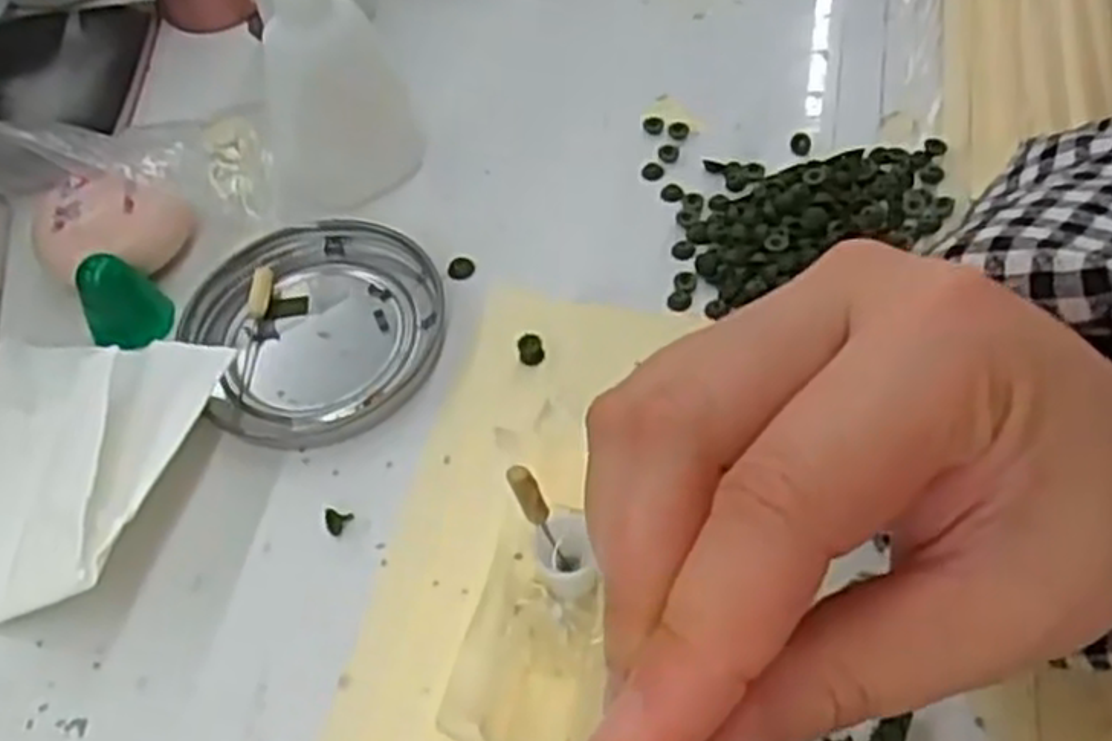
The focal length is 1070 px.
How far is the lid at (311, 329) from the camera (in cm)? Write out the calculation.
Endpoints: (174, 330), (446, 330)
Actual span ≈ 8.2 cm
Apparent span = 446 − 174 = 272 px
Depth = focal length × actual span ÷ apparent span = 1070 × 8.2 ÷ 272 = 32.3 cm
